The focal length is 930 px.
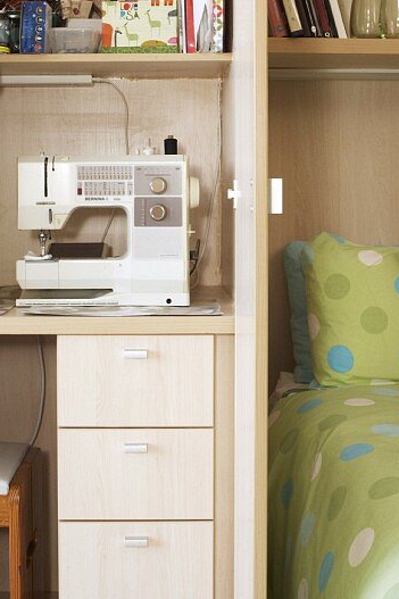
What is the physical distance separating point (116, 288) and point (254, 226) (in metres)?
0.73

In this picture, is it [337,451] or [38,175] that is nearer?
[337,451]

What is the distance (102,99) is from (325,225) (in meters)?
0.67

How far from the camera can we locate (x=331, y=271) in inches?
83.2

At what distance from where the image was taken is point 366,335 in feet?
6.73

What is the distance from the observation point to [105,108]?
7.80ft

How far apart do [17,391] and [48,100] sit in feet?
2.55

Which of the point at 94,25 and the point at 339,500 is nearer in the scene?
the point at 339,500

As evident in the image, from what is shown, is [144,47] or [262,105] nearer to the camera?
[262,105]

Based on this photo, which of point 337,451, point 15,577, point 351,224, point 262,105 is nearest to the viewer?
point 262,105

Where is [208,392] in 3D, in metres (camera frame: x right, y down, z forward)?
(0.02, 0.19, 1.98)

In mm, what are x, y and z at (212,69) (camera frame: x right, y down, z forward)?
(32, -570, 2255)

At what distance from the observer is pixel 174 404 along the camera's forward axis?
1.98m

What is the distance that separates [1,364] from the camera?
2475 millimetres

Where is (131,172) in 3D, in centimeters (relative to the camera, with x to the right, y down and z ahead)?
(-15, -28, 204)

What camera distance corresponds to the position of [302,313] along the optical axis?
7.31ft

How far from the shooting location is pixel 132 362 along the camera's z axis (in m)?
1.97

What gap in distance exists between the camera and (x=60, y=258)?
207cm

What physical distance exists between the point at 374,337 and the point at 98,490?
673 mm

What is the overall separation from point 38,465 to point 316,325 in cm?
84

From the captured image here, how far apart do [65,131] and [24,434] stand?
2.67ft

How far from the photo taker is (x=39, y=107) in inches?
93.3

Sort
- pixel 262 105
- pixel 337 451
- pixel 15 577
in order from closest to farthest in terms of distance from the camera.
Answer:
pixel 262 105, pixel 337 451, pixel 15 577
